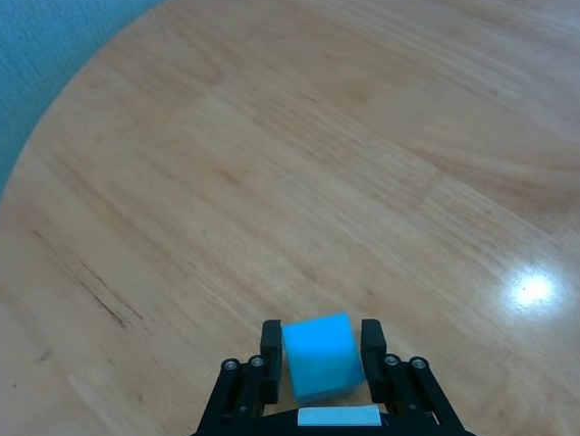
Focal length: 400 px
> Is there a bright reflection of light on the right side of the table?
Yes, there is.
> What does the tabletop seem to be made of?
It seems to be made of wood.
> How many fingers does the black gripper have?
The gripper has two fingers.
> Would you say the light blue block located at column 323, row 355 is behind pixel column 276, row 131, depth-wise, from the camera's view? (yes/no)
No.
